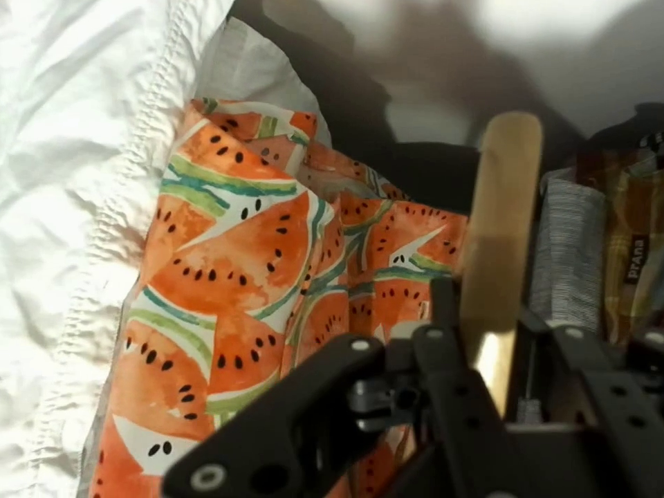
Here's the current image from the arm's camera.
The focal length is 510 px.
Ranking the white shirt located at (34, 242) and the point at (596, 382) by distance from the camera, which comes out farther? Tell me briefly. Looks like the white shirt located at (34, 242).
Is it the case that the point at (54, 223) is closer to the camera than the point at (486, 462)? no
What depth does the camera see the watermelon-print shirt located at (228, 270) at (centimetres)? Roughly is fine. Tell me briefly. 28 centimeters or so.
